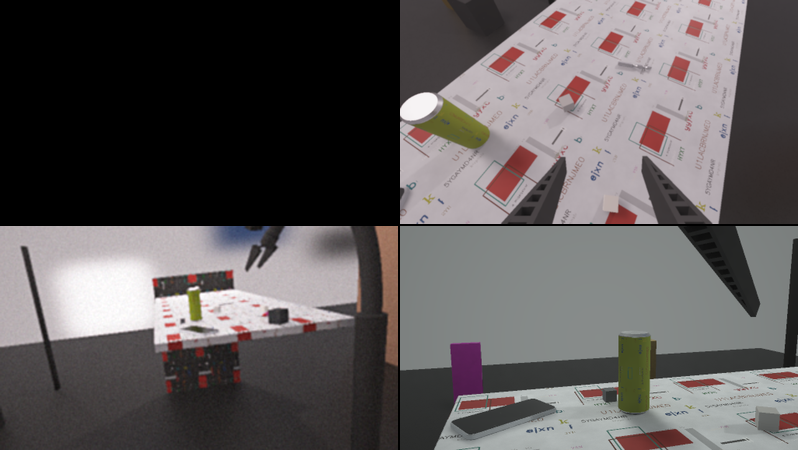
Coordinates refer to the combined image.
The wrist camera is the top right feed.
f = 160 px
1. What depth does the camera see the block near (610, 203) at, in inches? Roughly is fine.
11 inches
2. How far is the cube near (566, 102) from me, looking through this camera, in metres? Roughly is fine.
0.36 metres
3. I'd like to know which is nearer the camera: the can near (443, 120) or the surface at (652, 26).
the can near (443, 120)
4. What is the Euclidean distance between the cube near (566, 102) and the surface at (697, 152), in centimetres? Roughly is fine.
31 centimetres
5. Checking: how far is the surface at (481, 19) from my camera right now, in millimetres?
1623 millimetres
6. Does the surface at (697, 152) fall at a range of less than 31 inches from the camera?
yes
